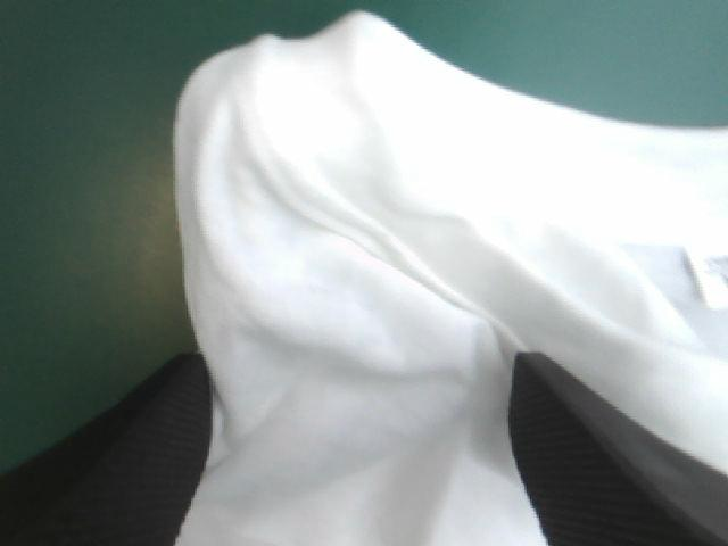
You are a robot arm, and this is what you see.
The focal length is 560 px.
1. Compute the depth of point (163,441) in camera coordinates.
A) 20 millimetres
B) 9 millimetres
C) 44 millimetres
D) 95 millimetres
D
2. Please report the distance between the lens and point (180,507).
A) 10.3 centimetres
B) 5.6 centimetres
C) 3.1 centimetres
A
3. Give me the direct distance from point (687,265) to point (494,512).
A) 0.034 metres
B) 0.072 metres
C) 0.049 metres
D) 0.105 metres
B
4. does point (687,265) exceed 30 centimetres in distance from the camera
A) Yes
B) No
B
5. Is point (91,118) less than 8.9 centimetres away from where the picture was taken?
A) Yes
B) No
B
